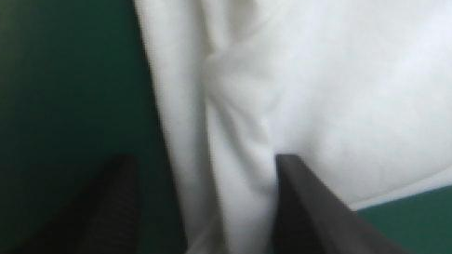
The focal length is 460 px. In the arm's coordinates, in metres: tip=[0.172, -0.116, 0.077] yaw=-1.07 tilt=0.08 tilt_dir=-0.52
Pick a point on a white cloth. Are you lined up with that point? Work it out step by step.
White cloth: at (321, 5)
Going straight down, the gripper lands at: (210, 187)
Gap right in the picture ≈ 0.028 m
Gap up in the picture ≈ 0.046 m
Picture right, in the arm's axes = (cos(yaw), sin(yaw)) = (cos(-1.07), sin(-1.07)) = (0.480, -0.877)
Picture up, in the arm's axes = (-sin(yaw), cos(yaw)) = (0.877, 0.480)
Move = gap right × picture right + gap up × picture up = 0.028 × (0.480, -0.877) + 0.046 × (0.877, 0.480) = (0.054, -0.002) m
Goal = tip + move = (0.172, -0.116) + (0.054, -0.002) = (0.226, -0.118) m
Distance to move = √(0.054² + (-0.002)²) = 0.054 m
Lined up (within 0.02 m)? 0.054 ≥ 0.02, so no
